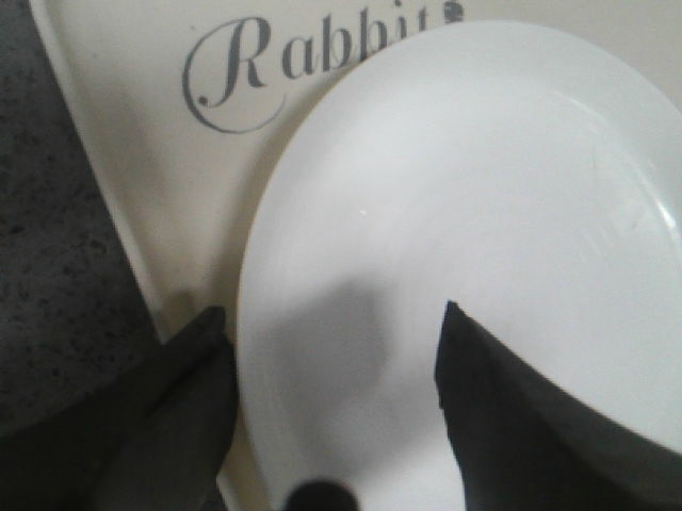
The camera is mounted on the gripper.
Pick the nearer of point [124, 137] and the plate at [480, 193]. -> Point [124, 137] is the nearer one.
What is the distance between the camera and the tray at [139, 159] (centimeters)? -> About 14.3 cm.
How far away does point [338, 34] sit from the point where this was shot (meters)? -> Somewhere near 0.168 m.
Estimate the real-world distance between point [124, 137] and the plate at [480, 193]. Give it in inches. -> I get 4.5 in.
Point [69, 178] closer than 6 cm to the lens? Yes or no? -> No.
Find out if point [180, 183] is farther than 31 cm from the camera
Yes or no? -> No.
